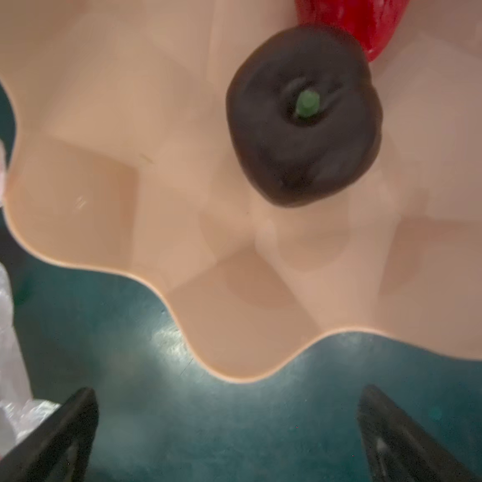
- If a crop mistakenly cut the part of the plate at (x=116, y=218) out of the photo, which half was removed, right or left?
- Left.
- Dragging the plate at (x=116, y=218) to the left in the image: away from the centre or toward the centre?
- Away from the centre.
